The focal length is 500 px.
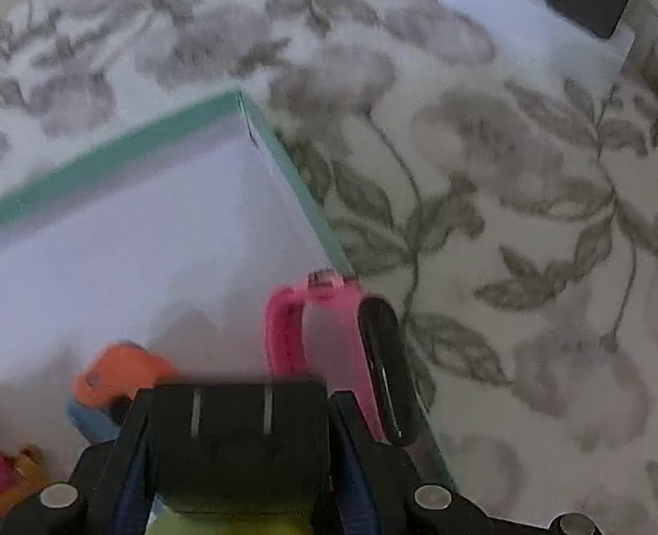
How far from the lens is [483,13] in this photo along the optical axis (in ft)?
0.838

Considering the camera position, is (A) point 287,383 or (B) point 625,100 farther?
(B) point 625,100

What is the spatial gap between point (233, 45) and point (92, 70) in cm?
8.5

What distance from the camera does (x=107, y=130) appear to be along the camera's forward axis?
232 millimetres

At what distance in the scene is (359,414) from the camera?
0.347 feet

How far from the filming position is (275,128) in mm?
230

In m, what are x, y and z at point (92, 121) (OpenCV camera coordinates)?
(-0.123, -0.079, 0.235)

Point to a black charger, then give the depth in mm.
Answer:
[239, 451], 93 mm

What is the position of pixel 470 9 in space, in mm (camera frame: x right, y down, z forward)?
(90, -150, 259)

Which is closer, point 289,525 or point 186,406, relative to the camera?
point 186,406

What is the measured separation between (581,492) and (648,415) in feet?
0.150

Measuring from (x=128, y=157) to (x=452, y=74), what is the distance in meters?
0.168

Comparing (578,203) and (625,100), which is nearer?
(578,203)

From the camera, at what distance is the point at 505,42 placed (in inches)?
10.11

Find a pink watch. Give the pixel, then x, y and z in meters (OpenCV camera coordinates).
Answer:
(336,350), at (0.003, 0.031, 0.186)

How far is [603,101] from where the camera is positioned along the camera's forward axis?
9.53 inches

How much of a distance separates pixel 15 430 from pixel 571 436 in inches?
8.90

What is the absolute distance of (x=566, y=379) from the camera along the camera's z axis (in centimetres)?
18.3

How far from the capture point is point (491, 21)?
255mm
